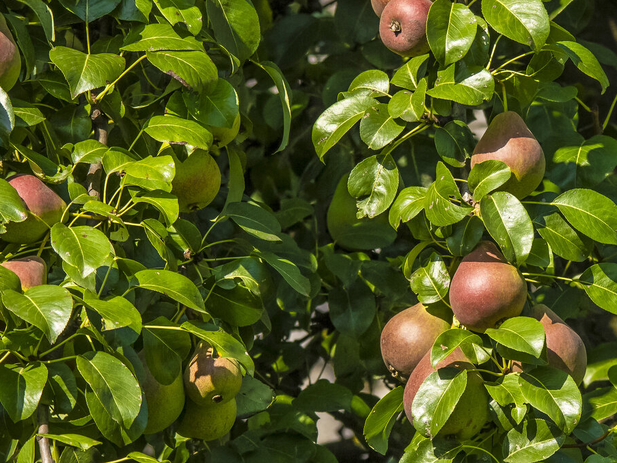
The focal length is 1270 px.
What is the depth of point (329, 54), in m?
1.43
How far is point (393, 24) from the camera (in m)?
0.98
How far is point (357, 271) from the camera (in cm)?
122.7
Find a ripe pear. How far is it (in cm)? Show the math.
Pixel: (486, 288)
Edges: (479, 331), (493, 243)
Span in the image = √((493 − 479)² + (331 − 243)²) = 89 px
Actual span ≈ 6.6 cm
Distance = focal length × actual span ÷ span in the image = 1270 × 6.6 ÷ 89 = 94.2 cm
